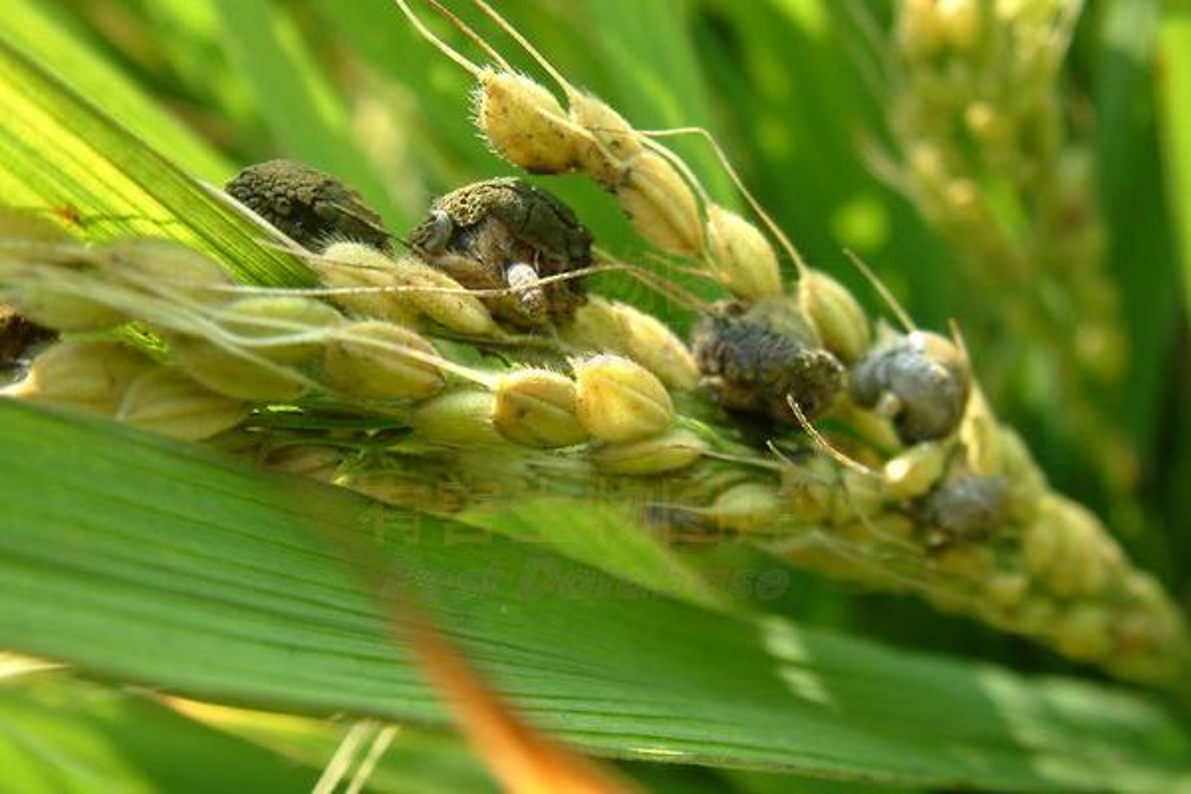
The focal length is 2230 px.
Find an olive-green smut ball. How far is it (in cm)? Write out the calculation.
Location: (306, 205)
Edges: (235, 177), (388, 237)
Apparent size = √((388 − 235)² + (237 − 177)²) = 164 px
True size ≈ 1.1 cm
Depth = focal length × true size / apparent size = 2230 × 1.1 / 164 = 15.0 cm
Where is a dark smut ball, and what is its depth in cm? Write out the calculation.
Location: (765, 360)
Edges: (695, 328), (836, 392)
Apparent size = √((836 − 695)² + (392 − 328)²) = 155 px
True size ≈ 1.1 cm
Depth = focal length × true size / apparent size = 2230 × 1.1 / 155 = 15.8 cm
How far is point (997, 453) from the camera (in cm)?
17.8
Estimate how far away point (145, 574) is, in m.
0.130
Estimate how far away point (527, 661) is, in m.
0.150
